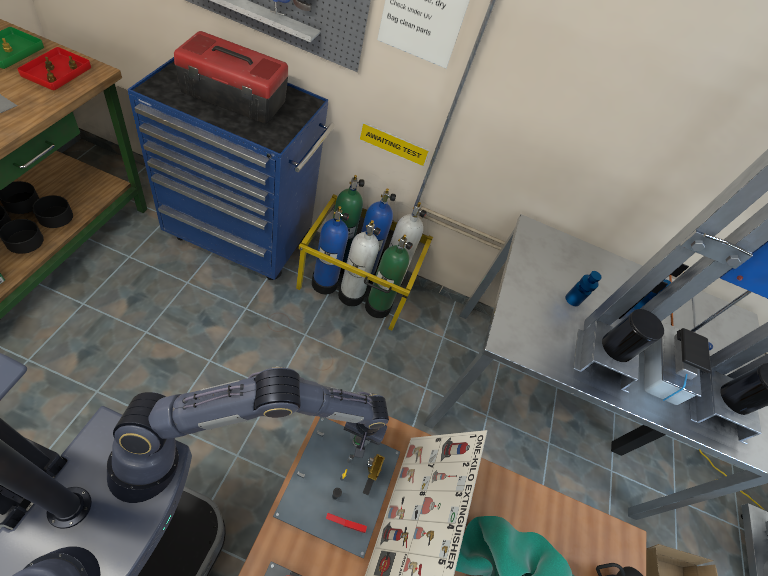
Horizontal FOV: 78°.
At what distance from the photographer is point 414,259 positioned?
275.2 cm

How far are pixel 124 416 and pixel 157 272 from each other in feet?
5.50

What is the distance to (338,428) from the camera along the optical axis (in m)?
1.46

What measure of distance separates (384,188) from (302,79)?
64.1 cm

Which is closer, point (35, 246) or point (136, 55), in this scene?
point (35, 246)

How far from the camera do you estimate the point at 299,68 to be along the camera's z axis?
6.899ft

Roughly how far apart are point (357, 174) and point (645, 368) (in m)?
1.57

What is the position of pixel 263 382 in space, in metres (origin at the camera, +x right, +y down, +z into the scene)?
(-0.252, 0.198, 0.993)

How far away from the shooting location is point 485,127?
2.00m

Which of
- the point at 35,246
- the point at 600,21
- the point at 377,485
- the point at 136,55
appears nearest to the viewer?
the point at 377,485

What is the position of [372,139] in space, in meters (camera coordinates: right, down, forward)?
(-0.054, -0.701, 2.240)

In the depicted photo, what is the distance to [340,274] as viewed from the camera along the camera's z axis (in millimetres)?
2814

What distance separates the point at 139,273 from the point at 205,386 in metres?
0.76

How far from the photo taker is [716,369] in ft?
5.81

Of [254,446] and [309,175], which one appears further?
[309,175]

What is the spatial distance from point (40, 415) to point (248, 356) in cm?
89.1

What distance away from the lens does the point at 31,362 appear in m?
2.15

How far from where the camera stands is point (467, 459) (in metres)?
1.27

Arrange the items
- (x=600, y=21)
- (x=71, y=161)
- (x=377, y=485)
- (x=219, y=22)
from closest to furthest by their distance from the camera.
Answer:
(x=377, y=485), (x=600, y=21), (x=219, y=22), (x=71, y=161)

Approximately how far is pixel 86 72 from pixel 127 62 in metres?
0.44

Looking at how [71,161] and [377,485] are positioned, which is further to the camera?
[71,161]

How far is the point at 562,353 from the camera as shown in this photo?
1787mm

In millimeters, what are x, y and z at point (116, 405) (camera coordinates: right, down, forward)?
(-1199, 527, 2127)
